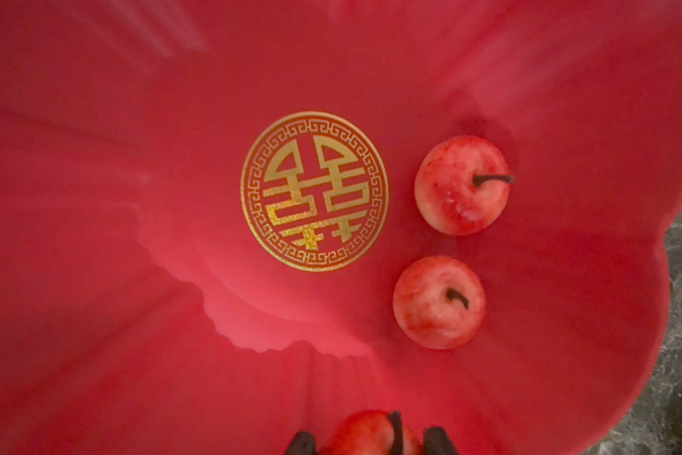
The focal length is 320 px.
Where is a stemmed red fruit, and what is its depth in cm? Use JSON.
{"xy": [464, 178], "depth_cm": 11.1}
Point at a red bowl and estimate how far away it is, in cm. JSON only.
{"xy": [139, 332], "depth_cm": 11.2}
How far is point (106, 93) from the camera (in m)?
0.107
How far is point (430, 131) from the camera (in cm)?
13.7
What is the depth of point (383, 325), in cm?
14.3
